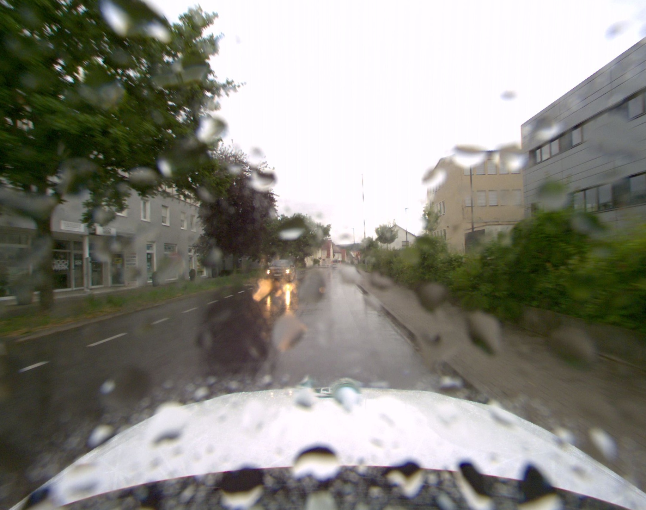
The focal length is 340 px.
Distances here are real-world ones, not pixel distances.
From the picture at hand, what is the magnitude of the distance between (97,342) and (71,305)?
5.32 m

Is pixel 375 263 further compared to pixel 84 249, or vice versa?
pixel 375 263

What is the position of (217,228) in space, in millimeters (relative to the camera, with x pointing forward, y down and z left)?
(24130, -1853, 7370)

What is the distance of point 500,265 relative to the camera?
6.67m

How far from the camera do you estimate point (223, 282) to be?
21.1m

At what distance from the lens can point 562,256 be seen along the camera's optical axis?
18.5 feet

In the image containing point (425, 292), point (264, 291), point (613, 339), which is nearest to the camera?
point (613, 339)

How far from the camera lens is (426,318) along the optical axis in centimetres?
790

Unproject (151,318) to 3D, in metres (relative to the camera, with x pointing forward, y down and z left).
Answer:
(8.86, 1.64, 4.43)

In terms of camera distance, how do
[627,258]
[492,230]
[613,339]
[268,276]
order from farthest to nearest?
[268,276] → [492,230] → [613,339] → [627,258]

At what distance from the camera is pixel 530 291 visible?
6.04m

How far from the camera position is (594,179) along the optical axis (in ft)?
64.7

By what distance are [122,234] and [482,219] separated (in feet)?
107

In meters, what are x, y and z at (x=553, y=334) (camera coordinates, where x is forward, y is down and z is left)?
(5.49, 1.27, -3.73)

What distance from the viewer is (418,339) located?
610cm

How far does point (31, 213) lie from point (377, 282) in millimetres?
15259

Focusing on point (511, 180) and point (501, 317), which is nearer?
point (501, 317)

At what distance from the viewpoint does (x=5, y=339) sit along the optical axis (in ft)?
20.8

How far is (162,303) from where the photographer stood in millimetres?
12063

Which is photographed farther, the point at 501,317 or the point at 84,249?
the point at 84,249

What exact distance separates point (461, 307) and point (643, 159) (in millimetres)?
15438

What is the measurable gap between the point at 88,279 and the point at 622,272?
830 inches

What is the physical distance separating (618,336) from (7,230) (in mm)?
20252
